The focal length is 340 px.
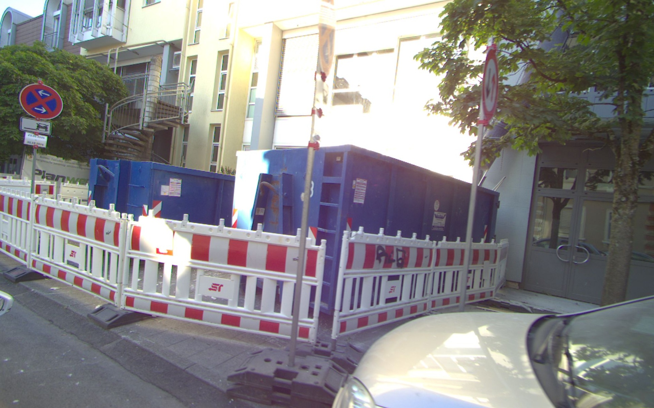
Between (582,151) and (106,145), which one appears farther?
(106,145)

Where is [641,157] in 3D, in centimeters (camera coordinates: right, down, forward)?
(381, -65, 408)

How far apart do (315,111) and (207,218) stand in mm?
4419

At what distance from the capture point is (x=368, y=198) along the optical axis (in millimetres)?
4212

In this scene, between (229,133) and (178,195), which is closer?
(178,195)

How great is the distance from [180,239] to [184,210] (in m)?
2.65

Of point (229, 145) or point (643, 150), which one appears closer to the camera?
point (643, 150)

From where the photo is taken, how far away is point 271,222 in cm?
473

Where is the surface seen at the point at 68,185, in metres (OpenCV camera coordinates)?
(-7.79, -0.81, 10.07)

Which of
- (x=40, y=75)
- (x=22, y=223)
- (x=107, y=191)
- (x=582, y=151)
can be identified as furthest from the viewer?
(x=40, y=75)

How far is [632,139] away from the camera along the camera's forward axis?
399 cm

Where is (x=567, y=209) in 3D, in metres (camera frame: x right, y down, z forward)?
(14.64, -0.22, 20.61)

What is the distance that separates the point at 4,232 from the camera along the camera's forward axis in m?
5.29

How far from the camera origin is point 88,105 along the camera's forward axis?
10.6 metres

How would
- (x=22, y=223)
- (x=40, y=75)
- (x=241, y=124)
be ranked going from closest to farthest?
(x=22, y=223) < (x=40, y=75) < (x=241, y=124)

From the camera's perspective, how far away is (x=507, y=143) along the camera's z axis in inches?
195

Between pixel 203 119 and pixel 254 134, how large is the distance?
9.44 ft

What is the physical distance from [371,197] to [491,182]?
18.2 ft

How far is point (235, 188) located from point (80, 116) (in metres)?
8.44

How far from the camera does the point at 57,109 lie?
6.19 m

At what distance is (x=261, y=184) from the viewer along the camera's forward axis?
15.2 feet

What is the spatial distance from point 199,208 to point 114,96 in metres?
8.99

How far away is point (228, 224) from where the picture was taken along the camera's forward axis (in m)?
6.59
